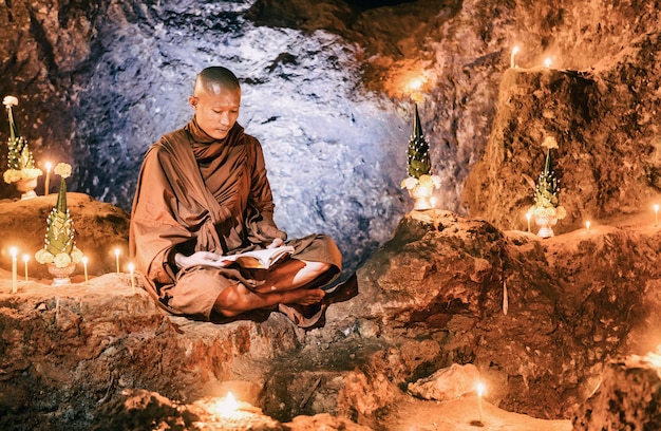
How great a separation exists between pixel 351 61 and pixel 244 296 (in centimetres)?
381

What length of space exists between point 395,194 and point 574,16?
106 inches

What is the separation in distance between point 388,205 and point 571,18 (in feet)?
9.23

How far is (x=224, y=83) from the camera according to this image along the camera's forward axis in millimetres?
5285

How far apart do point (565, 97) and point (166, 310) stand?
439 cm

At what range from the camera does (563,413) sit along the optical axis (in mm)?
5641

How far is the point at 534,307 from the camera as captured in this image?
18.8 feet

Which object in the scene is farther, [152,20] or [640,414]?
[152,20]

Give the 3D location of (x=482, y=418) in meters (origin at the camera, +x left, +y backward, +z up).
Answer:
(-0.97, -4.59, -1.31)

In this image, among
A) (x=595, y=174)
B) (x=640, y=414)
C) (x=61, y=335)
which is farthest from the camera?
(x=595, y=174)

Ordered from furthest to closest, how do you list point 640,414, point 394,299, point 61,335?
point 394,299, point 61,335, point 640,414

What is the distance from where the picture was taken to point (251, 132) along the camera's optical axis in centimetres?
809

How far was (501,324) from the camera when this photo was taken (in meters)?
5.72

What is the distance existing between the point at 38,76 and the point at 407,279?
15.3 feet

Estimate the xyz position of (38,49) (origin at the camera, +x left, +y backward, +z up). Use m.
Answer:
(3.11, -7.61, 1.77)

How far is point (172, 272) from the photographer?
512 centimetres

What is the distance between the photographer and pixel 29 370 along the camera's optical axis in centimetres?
445

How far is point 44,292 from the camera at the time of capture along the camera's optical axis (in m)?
4.76

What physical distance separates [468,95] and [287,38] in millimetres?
2119

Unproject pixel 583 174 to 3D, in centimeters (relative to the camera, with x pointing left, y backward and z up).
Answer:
(-249, -702, 40)

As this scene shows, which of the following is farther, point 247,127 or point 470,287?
point 247,127

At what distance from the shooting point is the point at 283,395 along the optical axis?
186 inches

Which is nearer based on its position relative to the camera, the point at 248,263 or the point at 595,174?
the point at 248,263
